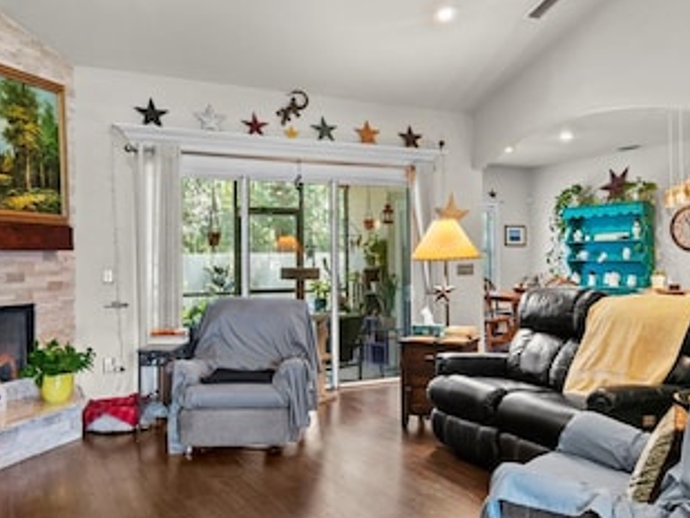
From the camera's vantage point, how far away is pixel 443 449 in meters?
4.46

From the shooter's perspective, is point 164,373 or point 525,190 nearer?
point 164,373

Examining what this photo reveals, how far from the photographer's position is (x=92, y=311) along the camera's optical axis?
536cm

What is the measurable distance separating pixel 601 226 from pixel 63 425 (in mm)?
7339

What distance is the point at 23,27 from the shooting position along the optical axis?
4821mm

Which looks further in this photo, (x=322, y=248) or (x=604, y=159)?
(x=604, y=159)

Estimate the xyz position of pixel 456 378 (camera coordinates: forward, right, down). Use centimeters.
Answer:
(435, 74, 79)

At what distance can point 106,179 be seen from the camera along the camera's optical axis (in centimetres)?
541

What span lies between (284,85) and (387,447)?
3.42m

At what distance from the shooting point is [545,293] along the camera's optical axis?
4.56 m

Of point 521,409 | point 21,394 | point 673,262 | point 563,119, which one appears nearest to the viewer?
point 521,409

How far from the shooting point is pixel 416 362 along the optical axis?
5.03 m

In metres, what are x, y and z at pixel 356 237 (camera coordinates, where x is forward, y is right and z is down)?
(6.73, 0.11, -0.22)

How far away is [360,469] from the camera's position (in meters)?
4.06

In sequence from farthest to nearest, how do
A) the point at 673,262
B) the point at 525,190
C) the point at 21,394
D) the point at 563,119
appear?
the point at 525,190 → the point at 673,262 → the point at 563,119 → the point at 21,394

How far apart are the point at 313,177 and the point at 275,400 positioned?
2734mm

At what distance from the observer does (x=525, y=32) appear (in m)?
5.83

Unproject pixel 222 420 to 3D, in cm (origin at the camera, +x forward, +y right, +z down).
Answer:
(432, -81, 107)

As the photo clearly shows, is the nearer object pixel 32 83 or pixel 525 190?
pixel 32 83

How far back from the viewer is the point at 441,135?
7139 mm

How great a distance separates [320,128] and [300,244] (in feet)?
3.75

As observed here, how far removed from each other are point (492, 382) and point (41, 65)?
4045mm

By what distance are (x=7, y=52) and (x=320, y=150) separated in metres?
2.77
